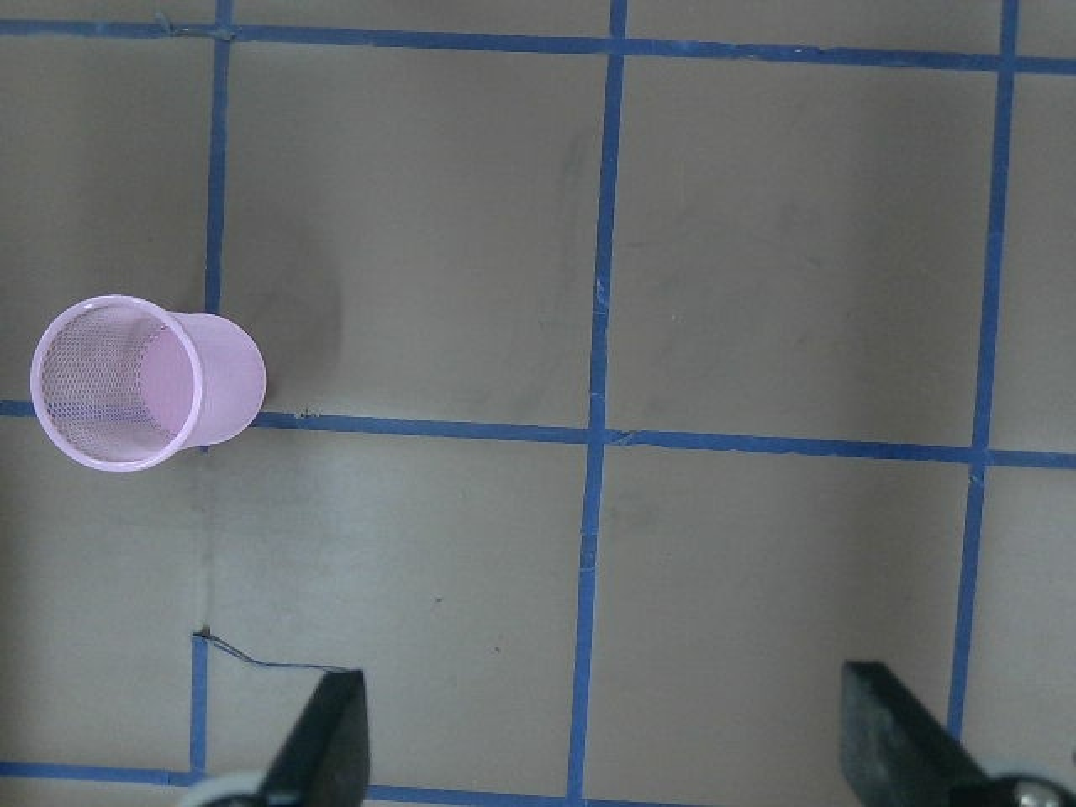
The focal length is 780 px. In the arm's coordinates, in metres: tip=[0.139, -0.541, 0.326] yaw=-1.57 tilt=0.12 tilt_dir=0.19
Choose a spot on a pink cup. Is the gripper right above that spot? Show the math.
Pink cup: pixel (137, 382)
Going straight down, the gripper lands at: (576, 499)
Offset right in the image ≈ -0.274 m
Offset up in the image ≈ 0.081 m
Image right, in the arm's axes = (cos(yaw), sin(yaw)) = (cos(-1.57), sin(-1.57)) = (0.001, -1.000)
Image up, in the arm's axes = (-sin(yaw), cos(yaw)) = (1.000, 0.001)
Move = offset right * image right + offset up * image up = -0.274 * (0.001, -1.000) + 0.081 * (1.000, 0.001) = (0.081, 0.274) m
Goal = tip + move = (0.139, -0.541) + (0.081, 0.274) = (0.220, -0.267) m
Length of the move = sqrt(0.081^2 + 0.274^2) = 0.286 m
Lined up (within 0.02 m)? 0.286 >= 0.02, so no
